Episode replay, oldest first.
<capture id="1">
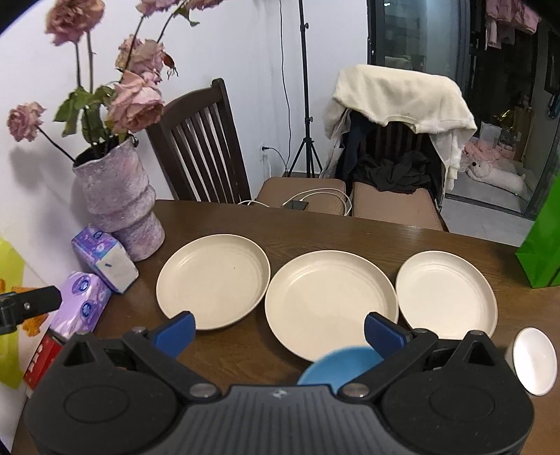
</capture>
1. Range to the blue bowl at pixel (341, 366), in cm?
27.9
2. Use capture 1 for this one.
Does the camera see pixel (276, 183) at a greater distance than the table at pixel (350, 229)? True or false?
true
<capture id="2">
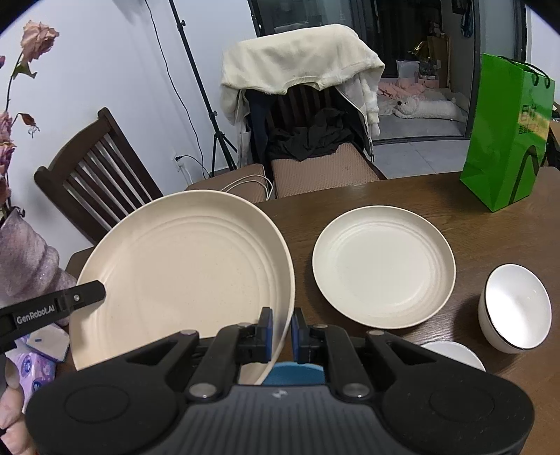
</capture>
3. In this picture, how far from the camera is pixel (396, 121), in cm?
206.0
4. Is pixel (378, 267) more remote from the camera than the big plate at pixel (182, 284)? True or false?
true
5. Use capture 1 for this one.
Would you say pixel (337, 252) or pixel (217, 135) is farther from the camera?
pixel (217, 135)
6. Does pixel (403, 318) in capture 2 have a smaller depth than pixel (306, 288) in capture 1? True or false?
true
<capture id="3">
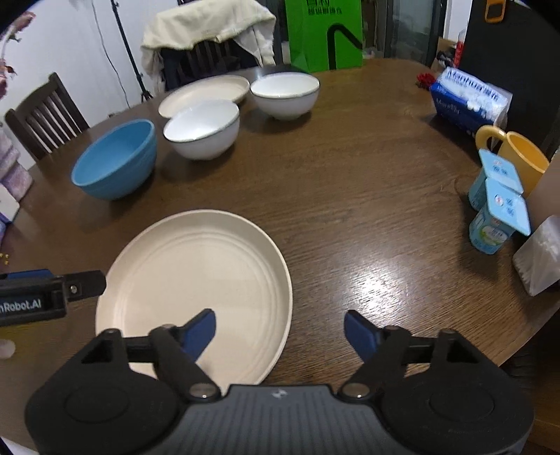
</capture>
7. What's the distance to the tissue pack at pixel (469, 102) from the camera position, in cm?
29.8
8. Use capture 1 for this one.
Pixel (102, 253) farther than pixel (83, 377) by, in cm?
32.5
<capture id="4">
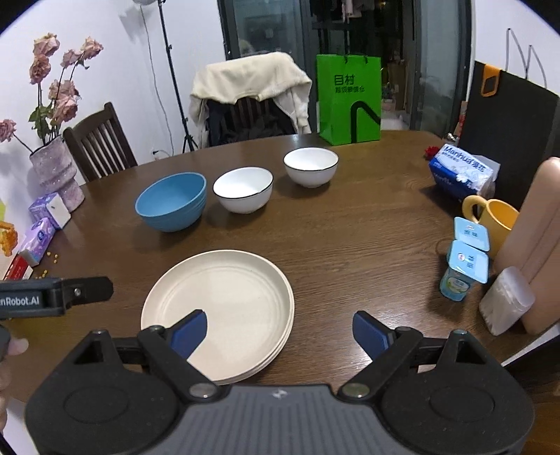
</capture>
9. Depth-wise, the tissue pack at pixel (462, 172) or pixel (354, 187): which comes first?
tissue pack at pixel (462, 172)
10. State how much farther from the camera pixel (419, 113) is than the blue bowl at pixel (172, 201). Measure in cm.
156.9
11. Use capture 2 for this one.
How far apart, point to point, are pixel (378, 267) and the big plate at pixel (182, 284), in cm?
25.8
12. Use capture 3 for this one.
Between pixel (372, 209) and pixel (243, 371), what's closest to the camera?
pixel (243, 371)
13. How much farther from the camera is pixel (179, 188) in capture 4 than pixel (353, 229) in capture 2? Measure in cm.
14.5
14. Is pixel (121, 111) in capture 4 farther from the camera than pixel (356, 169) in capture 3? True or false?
true
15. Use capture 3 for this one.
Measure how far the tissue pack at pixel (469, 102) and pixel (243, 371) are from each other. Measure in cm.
51.1
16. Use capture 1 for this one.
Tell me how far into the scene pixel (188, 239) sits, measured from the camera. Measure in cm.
52.5
